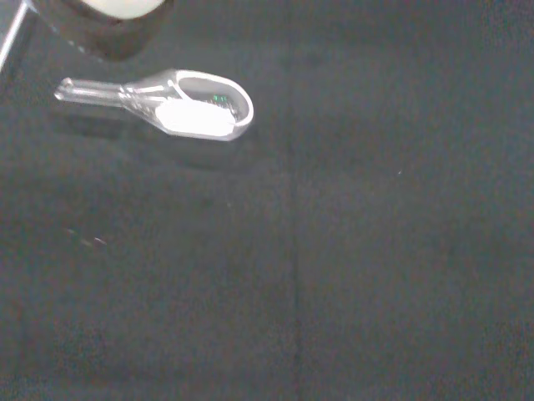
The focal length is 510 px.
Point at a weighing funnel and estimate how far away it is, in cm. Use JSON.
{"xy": [179, 113], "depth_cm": 28.5}
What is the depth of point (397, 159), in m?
0.31
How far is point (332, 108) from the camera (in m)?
0.32
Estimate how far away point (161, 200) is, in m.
0.26
